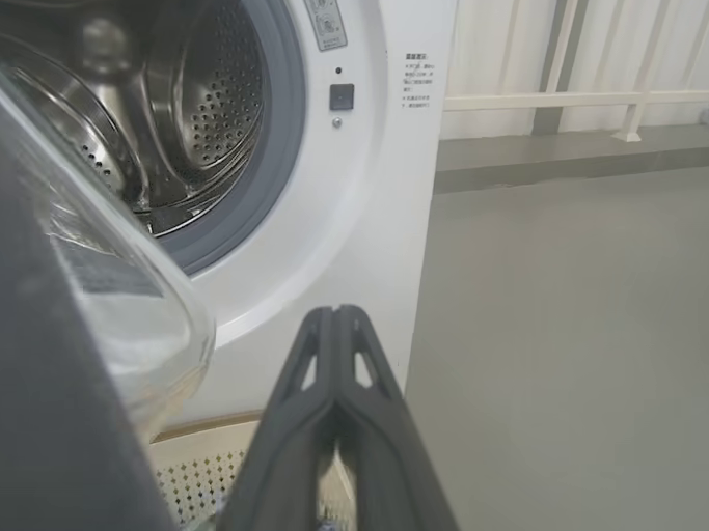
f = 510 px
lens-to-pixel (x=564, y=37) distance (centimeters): 138
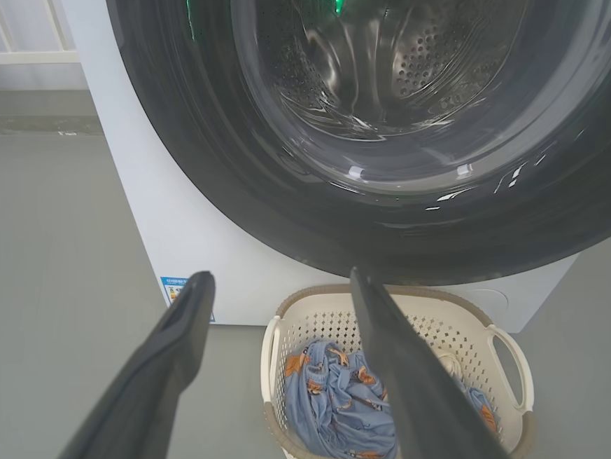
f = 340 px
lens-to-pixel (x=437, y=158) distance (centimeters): 37
